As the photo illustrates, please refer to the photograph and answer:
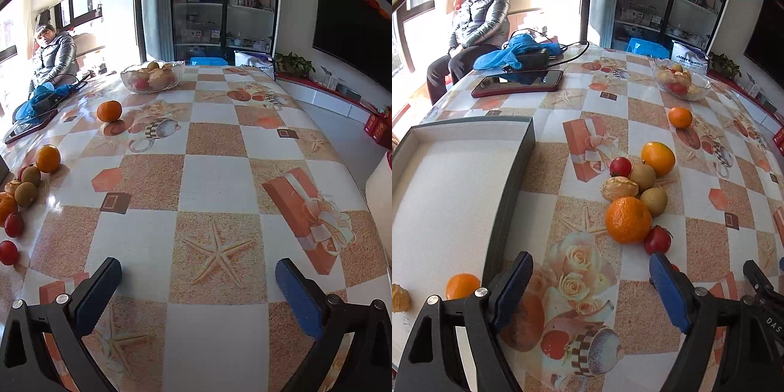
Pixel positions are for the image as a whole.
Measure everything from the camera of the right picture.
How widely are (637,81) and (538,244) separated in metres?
0.334

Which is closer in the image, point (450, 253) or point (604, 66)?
point (450, 253)

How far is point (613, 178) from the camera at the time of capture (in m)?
0.155

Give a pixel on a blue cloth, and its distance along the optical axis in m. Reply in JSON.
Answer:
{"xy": [514, 54], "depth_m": 0.263}

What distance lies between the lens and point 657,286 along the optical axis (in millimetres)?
94

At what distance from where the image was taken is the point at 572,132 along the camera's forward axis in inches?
8.23

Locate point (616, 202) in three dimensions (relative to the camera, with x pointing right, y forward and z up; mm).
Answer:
(21, 139, -5)

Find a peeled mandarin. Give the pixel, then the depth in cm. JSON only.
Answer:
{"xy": [619, 187], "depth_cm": 15.0}

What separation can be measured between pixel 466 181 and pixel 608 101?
218 millimetres

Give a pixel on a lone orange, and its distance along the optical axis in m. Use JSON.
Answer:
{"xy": [680, 117], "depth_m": 0.216}

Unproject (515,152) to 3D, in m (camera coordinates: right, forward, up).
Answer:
(-0.079, 0.186, 0.047)

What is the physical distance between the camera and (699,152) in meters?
0.218

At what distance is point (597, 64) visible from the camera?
12.83 inches

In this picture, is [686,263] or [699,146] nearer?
[686,263]

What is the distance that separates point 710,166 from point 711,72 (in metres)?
1.927

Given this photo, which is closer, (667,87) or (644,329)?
(644,329)

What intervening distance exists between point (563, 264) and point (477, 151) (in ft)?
0.522

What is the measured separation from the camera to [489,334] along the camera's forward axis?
0.044 m

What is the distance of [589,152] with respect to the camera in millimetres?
196

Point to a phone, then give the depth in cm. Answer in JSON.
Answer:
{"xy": [518, 84], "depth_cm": 25.3}

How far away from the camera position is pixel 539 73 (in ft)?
0.910

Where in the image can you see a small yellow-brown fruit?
(398, 297)

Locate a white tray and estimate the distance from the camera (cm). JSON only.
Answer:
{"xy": [510, 193], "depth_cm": 14.8}
